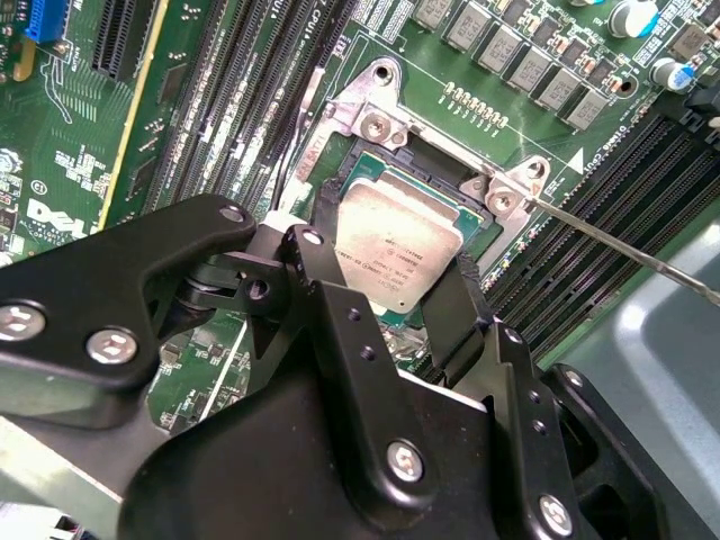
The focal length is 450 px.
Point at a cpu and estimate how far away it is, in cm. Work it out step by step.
Pixel: (394, 252)
Edge pixels: (337, 208), (445, 269)
Span in pixels = √((445 − 337)² + (269 − 208)²) = 124 px
Real span ≈ 4.2 cm
Distance from the camera = focal length × real span / span in pixels = 450 × 4.2 / 124 = 15.2 cm
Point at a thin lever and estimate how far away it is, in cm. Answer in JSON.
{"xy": [630, 251], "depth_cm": 10.4}
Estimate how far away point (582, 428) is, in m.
0.102
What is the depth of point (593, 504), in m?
0.092
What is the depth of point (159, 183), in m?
0.142
